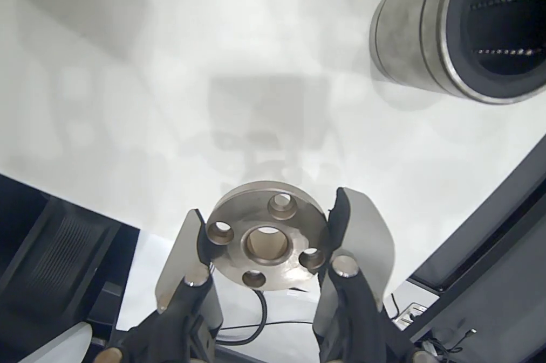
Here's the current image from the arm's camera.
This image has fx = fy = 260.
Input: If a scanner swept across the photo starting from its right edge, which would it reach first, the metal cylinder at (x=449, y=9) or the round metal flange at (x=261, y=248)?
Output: the metal cylinder
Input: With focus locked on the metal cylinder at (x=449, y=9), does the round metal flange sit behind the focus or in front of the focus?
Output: behind the focus
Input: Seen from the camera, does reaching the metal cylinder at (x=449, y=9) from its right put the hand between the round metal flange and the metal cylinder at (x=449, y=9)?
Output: no
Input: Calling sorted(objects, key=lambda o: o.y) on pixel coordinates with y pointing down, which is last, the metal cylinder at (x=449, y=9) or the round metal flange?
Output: the round metal flange
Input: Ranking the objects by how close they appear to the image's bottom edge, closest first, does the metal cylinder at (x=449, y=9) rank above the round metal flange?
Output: no
